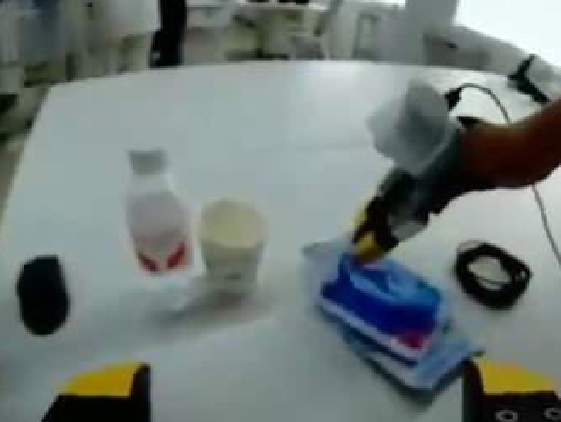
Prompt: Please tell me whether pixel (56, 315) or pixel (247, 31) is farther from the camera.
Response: Pixel (247, 31)

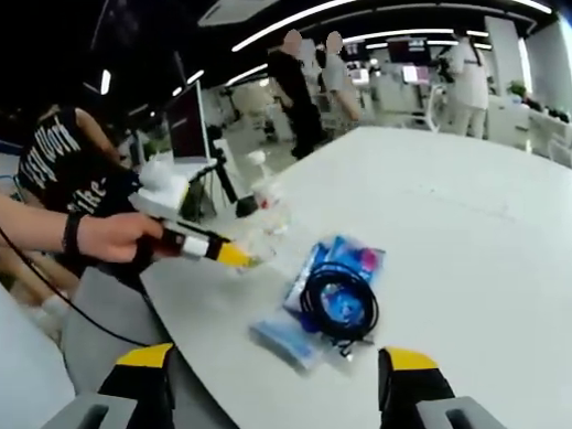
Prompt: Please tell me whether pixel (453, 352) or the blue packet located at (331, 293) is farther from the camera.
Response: The blue packet located at (331, 293)

